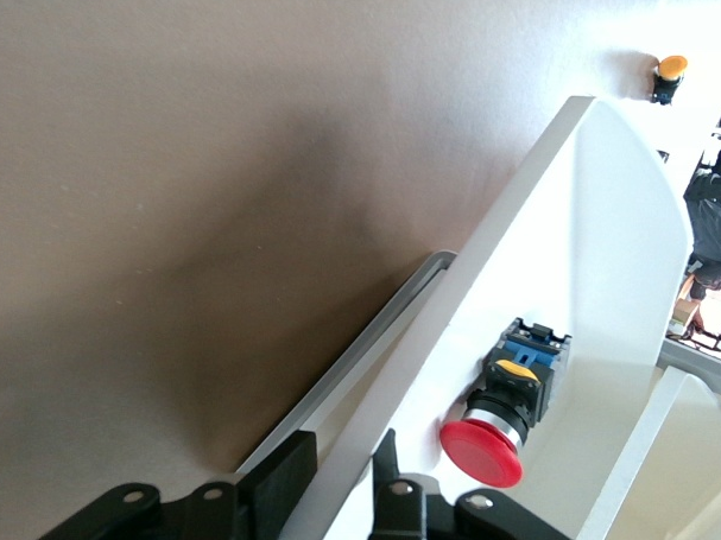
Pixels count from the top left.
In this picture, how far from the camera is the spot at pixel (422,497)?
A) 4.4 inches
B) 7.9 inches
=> A
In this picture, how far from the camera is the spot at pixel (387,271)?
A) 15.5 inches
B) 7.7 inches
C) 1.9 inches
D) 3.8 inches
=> A
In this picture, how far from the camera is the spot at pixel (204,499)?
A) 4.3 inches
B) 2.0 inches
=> A
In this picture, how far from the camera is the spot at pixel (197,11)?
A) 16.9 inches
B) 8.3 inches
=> B
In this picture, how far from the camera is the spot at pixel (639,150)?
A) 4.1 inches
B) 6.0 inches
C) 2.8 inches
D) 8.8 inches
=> D
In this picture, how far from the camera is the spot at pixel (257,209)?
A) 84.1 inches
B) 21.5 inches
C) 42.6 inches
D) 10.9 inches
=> D
